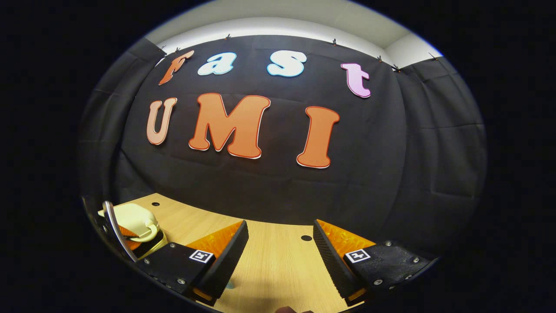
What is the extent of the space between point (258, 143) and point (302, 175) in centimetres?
24.6

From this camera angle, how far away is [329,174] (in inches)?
23.28

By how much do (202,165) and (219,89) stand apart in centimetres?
41.7

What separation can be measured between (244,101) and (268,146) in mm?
248

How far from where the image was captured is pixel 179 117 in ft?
1.745

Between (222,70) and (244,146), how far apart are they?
19.36 inches

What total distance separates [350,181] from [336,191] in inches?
3.34

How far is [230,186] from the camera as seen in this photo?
1.943ft

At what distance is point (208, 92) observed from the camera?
1.751 ft

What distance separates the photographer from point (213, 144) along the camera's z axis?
555 millimetres

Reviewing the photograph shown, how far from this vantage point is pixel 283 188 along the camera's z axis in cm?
60.1

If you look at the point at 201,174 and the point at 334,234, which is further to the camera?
the point at 201,174

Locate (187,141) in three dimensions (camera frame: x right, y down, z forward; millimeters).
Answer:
(-440, -103, 549)

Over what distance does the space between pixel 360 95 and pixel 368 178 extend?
1.538 ft

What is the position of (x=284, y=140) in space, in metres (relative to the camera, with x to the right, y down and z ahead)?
(0.018, -0.093, 0.565)

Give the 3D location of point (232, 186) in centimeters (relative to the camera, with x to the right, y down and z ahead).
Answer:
(-21.5, 13.4, 59.3)

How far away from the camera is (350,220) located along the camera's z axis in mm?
624

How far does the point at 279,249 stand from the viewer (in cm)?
44.6

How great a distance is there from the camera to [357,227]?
62.3cm
